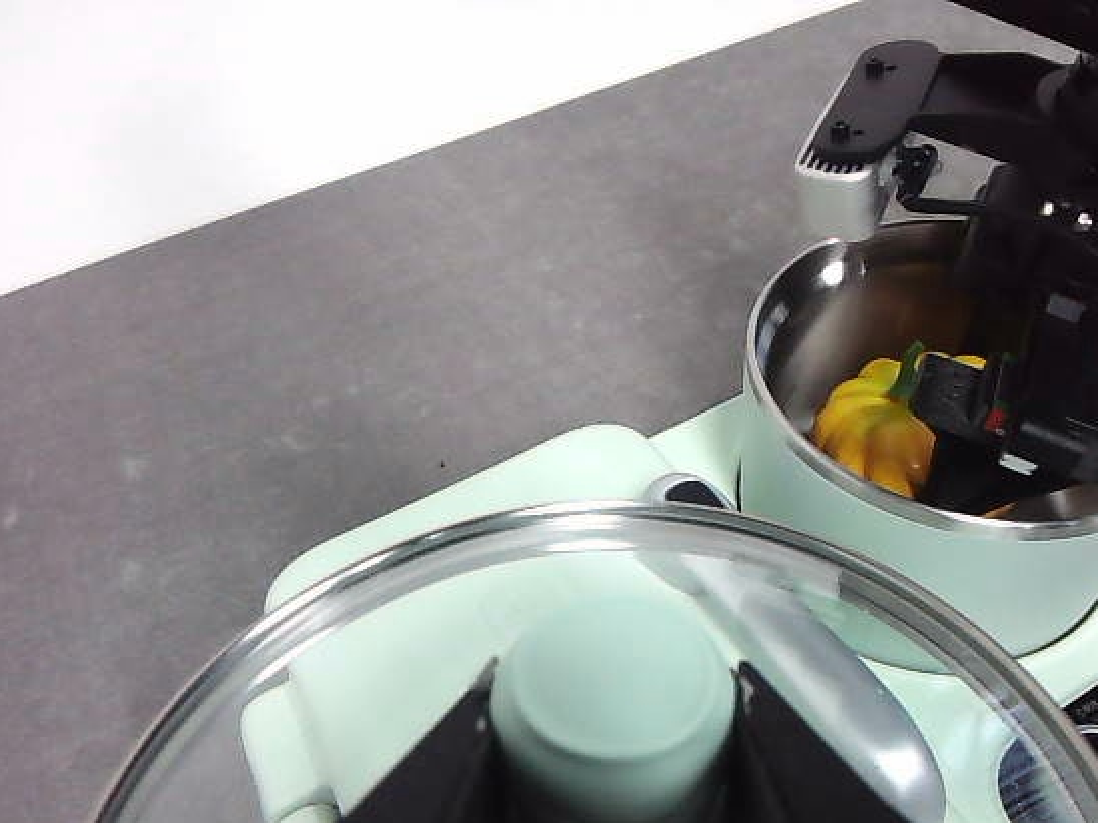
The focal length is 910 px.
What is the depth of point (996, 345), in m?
0.355
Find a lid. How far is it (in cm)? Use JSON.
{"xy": [594, 629], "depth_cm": 10.3}
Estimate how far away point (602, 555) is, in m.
0.172
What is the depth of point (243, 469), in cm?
49.0
